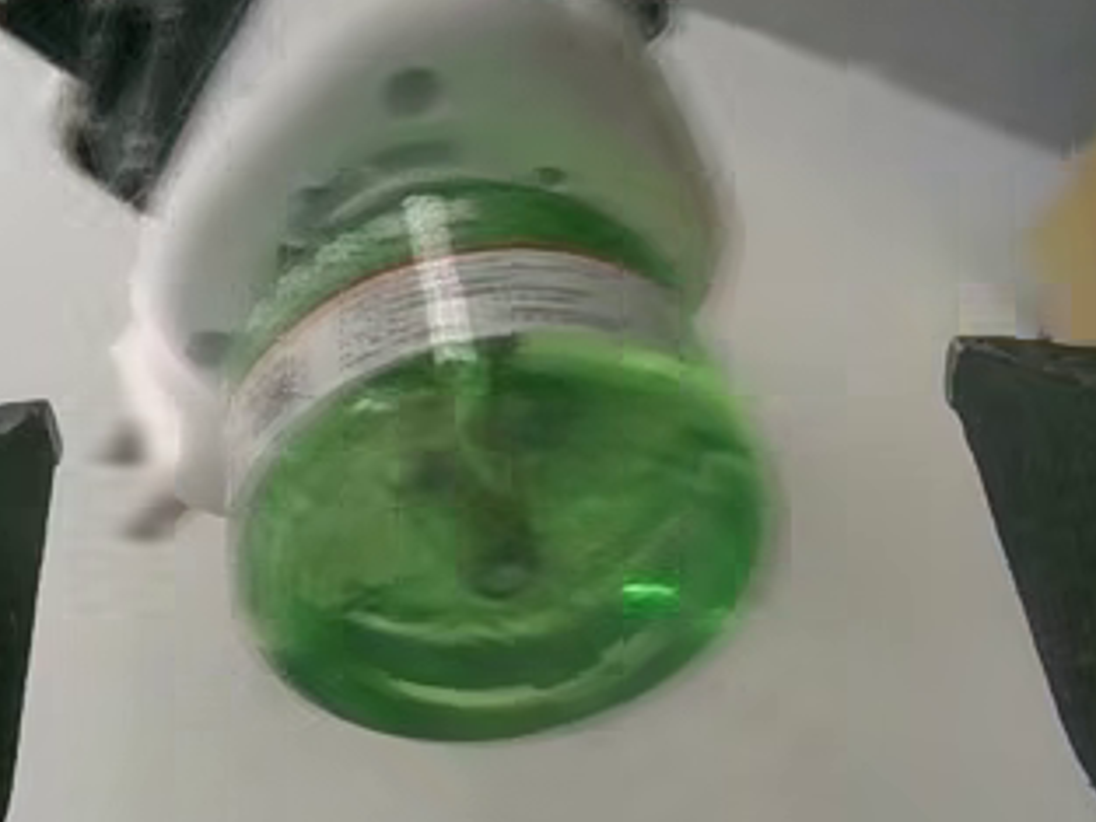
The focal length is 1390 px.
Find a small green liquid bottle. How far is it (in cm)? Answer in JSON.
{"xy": [495, 480], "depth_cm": 11.6}
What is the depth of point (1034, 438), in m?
0.094
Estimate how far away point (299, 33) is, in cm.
13.8
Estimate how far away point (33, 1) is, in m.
0.206
